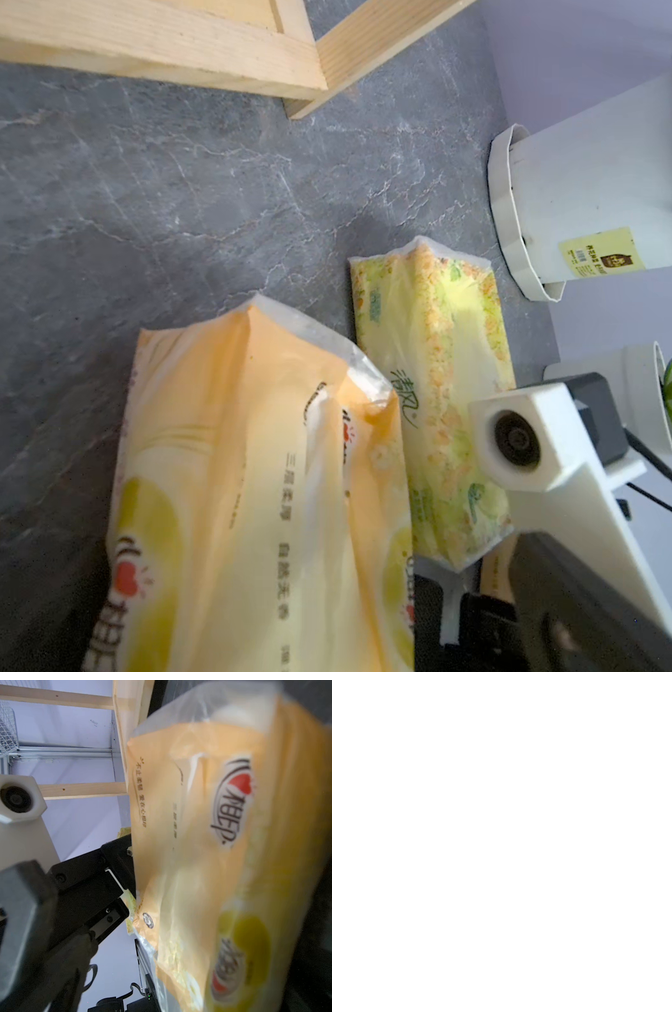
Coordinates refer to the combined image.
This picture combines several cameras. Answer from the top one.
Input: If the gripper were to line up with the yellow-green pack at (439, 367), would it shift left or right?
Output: right
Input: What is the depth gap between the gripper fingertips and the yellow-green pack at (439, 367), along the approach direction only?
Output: 8.7 cm
